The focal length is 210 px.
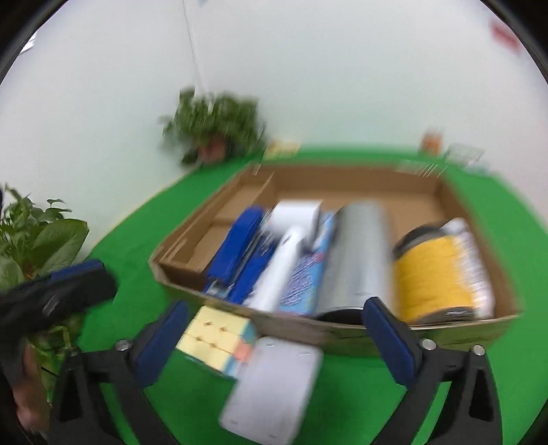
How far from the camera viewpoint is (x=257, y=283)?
0.658ft

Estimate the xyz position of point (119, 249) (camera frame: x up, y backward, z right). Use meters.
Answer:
(-0.035, -0.456, -0.417)

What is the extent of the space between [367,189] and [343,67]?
0.589m

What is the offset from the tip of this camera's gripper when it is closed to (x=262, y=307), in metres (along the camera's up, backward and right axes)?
(-0.025, -0.048, -0.012)

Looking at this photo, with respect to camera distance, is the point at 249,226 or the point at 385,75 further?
the point at 385,75

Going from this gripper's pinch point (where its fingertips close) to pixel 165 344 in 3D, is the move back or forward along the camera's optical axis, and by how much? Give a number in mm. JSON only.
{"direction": "back", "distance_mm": 55}

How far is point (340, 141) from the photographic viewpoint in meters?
0.778

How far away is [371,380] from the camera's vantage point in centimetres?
14.5

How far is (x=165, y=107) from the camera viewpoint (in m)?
0.690

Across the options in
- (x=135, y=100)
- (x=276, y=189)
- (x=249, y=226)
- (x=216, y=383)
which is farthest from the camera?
(x=135, y=100)

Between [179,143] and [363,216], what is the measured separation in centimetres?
89.0

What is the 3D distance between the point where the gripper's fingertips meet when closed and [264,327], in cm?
7.5

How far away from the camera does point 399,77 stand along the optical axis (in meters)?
0.514

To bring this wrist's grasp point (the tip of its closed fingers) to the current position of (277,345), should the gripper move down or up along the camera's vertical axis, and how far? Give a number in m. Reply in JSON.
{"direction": "down", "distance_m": 0.070}

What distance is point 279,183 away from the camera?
444 mm

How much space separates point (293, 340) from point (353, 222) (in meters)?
0.139

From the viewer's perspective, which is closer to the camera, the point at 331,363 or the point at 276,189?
the point at 331,363

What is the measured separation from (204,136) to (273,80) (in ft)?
1.227

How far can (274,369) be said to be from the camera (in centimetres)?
16.9

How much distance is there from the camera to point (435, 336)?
0.121m

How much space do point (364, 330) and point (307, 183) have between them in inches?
13.12

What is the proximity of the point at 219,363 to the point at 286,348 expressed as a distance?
0.067 meters

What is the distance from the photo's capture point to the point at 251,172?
437 mm

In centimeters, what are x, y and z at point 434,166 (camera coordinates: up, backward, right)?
(23.4, -52.1, 53.1)

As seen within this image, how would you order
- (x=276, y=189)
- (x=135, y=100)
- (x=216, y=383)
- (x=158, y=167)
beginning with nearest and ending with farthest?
1. (x=216, y=383)
2. (x=276, y=189)
3. (x=135, y=100)
4. (x=158, y=167)

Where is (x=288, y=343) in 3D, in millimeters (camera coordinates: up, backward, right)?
(-104, -187, 14)

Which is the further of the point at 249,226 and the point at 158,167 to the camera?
the point at 158,167
